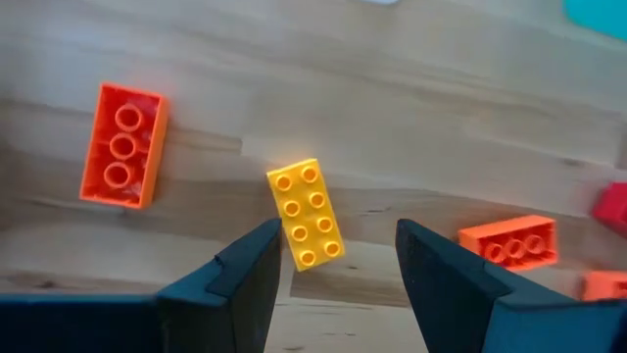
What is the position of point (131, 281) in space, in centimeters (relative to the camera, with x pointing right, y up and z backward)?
(-11.6, -6.5, -19.9)

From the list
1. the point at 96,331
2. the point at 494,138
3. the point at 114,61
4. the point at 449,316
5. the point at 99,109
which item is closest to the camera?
the point at 96,331

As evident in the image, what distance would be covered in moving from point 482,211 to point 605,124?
12.9 cm

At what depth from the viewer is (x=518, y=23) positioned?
0.234 m

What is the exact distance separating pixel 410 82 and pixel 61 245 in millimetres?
249

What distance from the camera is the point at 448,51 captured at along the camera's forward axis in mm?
226

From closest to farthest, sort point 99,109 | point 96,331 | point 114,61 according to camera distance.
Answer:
point 96,331
point 99,109
point 114,61

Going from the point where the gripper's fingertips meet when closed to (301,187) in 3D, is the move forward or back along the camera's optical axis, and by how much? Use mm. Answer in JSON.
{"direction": "forward", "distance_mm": 83}

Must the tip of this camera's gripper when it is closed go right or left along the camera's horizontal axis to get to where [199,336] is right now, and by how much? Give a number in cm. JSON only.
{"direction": "left", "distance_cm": 2.6}

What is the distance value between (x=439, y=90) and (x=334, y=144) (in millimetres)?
86

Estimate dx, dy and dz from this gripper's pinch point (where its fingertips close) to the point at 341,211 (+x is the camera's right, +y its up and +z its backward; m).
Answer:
(0.008, -0.003, -0.111)

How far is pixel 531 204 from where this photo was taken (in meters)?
0.247

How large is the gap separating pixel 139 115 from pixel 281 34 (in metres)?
0.100

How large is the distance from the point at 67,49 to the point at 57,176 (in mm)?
75

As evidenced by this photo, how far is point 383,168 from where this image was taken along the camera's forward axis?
0.733 ft

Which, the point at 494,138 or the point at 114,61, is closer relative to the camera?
the point at 114,61

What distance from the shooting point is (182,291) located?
59 millimetres

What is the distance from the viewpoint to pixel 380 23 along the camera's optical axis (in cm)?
21.6

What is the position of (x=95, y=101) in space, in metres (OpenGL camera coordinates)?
(-0.132, 0.047, -0.188)

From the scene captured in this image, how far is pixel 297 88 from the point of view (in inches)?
8.23

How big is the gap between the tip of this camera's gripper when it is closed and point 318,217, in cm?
8.6

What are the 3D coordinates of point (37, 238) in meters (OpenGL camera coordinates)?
(-0.166, -0.036, -0.188)

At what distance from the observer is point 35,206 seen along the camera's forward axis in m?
0.187

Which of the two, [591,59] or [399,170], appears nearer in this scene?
[399,170]

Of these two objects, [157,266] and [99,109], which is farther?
[157,266]

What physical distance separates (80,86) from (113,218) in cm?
8.1

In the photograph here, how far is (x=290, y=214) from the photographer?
19.1 centimetres
